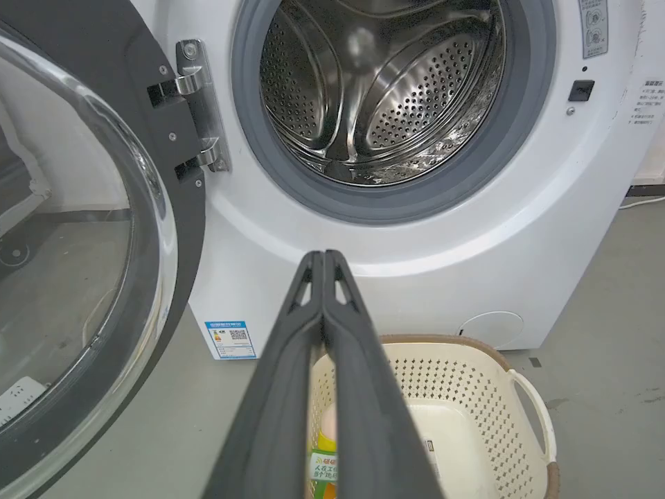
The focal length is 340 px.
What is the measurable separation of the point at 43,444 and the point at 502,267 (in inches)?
20.66

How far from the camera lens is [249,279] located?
49.6cm

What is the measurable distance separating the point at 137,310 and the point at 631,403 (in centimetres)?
76.3

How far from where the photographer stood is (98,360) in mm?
289

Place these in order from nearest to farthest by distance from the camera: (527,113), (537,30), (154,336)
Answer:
(154,336) < (537,30) < (527,113)

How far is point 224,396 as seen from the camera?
60.9 cm

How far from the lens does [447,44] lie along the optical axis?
624mm

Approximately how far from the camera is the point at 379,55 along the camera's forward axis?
0.655m

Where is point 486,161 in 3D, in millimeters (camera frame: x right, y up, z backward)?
(185, 106, -404)

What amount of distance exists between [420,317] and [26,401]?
48.7 cm

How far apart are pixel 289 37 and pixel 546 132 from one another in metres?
0.494

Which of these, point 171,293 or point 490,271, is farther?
point 490,271

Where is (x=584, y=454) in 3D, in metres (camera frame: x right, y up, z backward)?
(0.389, -0.317, -0.509)

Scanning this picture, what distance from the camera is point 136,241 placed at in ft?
0.977

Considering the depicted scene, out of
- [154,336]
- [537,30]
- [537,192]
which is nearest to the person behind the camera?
[154,336]

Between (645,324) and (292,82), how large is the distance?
2.902 ft

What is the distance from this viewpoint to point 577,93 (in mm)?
351

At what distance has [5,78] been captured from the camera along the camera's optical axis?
0.566ft

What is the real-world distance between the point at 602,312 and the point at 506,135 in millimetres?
562

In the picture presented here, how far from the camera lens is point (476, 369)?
51.0 cm

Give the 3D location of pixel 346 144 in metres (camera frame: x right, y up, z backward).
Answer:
(0.029, 0.240, -0.770)

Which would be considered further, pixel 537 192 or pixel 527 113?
pixel 537 192

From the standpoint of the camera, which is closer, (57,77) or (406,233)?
(57,77)
